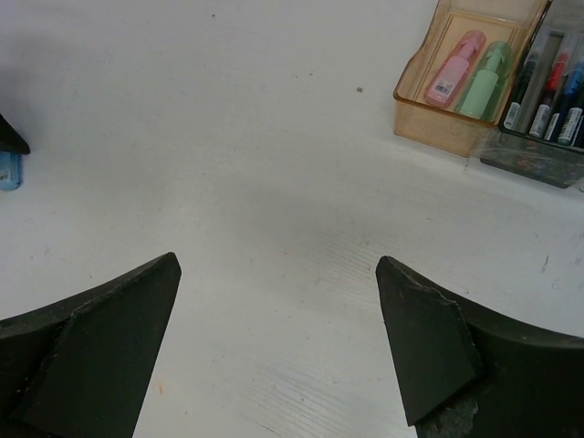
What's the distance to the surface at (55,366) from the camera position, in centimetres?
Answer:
Maybe 7.3cm.
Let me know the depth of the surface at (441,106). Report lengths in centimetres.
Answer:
Depth: 33.6cm.
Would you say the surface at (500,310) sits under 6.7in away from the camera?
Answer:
nope
